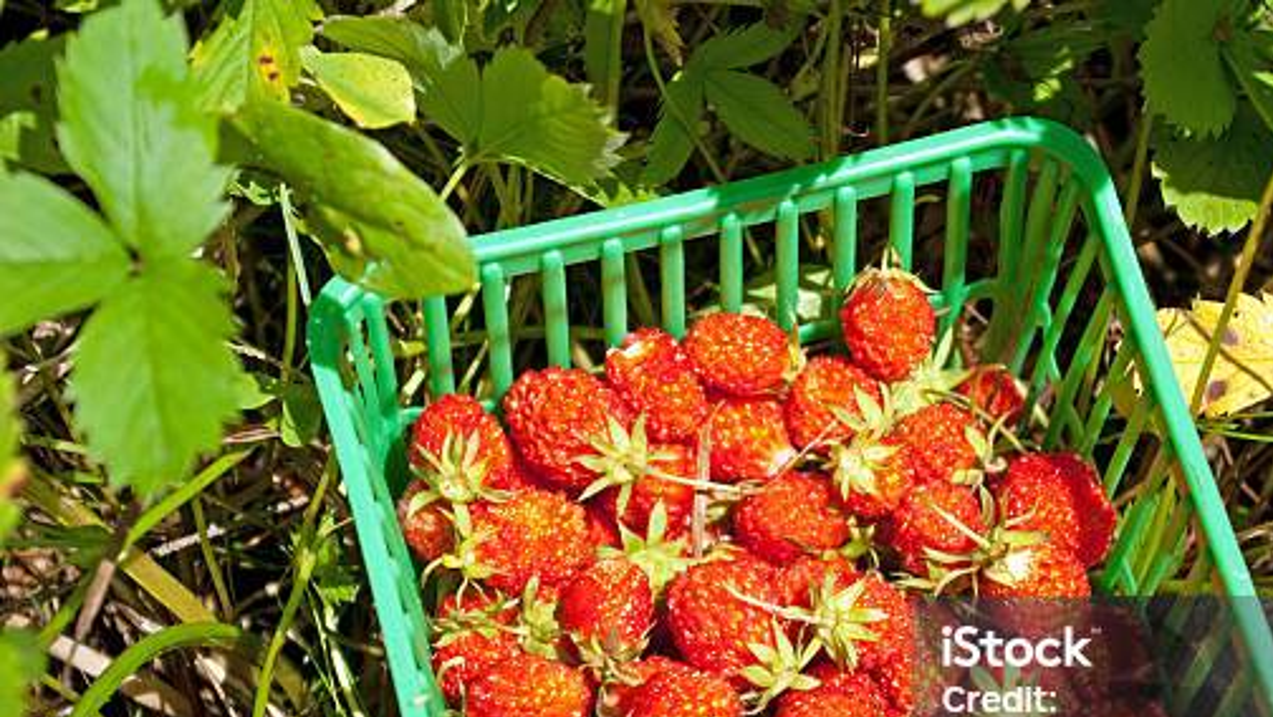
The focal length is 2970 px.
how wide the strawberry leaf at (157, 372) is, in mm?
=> The strawberry leaf at (157, 372): about 26mm.
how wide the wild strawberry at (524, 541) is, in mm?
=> The wild strawberry at (524, 541): about 14mm.
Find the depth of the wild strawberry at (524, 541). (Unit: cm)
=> I'd say 40cm.
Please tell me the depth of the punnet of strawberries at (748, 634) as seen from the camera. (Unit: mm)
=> The camera is 393mm from the punnet of strawberries at (748, 634).
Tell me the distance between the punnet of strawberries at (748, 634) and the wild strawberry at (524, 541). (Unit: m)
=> The distance is about 0.03m.
